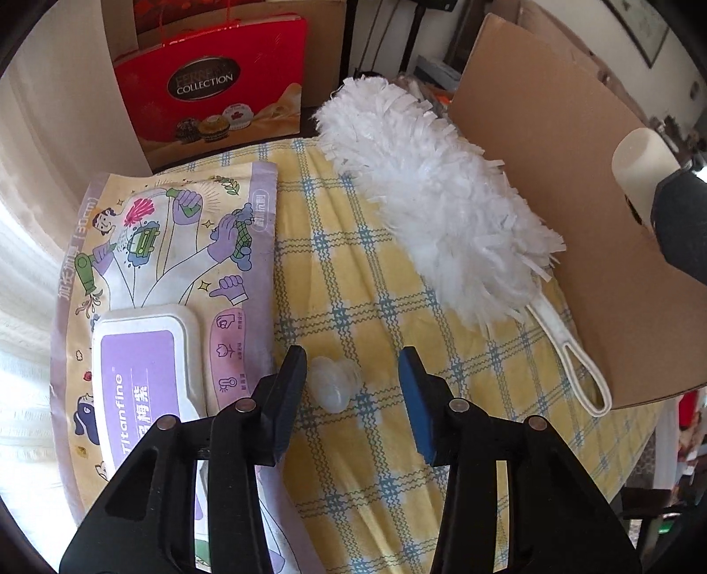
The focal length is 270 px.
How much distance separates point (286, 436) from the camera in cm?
7.3

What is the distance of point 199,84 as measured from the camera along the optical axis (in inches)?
11.26

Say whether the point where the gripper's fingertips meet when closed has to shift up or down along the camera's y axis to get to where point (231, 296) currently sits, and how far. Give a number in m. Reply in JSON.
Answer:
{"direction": "up", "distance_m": 0.030}

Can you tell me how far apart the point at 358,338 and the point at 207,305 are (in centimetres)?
7.6

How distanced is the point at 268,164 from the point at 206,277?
9.9 cm

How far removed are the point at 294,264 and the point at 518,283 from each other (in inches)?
4.72

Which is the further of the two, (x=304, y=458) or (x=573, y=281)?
(x=573, y=281)

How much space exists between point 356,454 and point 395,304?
0.273 ft

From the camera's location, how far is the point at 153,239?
0.111 metres

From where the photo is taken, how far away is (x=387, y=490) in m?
0.108

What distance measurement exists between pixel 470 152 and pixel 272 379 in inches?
5.78

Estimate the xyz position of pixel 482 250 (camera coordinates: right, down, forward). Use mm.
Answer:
(61, -16, 115)

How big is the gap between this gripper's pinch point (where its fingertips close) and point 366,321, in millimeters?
22

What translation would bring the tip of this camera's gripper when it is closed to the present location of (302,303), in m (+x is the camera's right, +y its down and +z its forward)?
(-0.026, -0.025, 0.013)

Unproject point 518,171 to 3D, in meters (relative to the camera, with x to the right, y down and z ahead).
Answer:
(0.146, -0.099, 0.192)

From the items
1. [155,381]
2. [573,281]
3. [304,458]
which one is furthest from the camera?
[573,281]

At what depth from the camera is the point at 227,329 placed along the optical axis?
0.335 feet

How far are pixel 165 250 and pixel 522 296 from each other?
7.00 inches

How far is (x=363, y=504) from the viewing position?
0.336 ft

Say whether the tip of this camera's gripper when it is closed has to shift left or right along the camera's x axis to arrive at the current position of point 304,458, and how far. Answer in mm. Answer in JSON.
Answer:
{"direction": "left", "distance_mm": 22}

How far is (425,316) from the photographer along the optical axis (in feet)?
0.496

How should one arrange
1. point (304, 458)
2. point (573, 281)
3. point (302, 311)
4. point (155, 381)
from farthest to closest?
point (573, 281)
point (302, 311)
point (304, 458)
point (155, 381)

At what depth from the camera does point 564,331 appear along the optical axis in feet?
0.466

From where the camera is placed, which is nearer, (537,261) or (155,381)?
(155,381)

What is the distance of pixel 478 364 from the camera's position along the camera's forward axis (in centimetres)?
14.3

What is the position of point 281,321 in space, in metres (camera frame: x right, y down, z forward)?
(-0.036, 0.019, 0.137)

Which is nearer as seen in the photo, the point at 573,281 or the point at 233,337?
the point at 233,337
